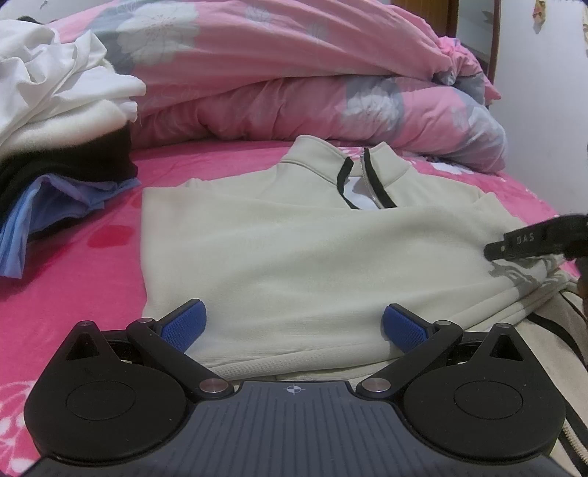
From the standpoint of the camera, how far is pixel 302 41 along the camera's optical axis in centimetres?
34.9

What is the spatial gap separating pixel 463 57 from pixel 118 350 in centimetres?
92.3

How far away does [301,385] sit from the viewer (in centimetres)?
6.2

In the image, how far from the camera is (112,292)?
0.155 m

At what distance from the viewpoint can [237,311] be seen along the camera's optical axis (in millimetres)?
137

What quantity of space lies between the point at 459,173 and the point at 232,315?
1.868 ft

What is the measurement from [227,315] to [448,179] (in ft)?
1.236

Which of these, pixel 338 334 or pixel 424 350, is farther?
pixel 338 334

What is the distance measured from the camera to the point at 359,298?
5.91 inches

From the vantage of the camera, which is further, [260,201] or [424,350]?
[260,201]

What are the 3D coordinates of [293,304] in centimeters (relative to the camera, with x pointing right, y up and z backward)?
(-0.1, -3.4, -14.1)

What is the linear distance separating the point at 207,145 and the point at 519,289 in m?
0.478

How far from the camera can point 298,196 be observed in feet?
0.899

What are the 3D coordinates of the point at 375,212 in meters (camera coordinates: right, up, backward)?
(0.060, 0.021, -0.199)

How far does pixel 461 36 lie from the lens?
1616mm

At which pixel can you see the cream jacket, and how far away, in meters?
(294,257), 0.162 meters

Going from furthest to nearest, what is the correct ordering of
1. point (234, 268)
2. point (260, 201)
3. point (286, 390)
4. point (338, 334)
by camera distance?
point (260, 201), point (234, 268), point (338, 334), point (286, 390)

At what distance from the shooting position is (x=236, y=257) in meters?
0.164
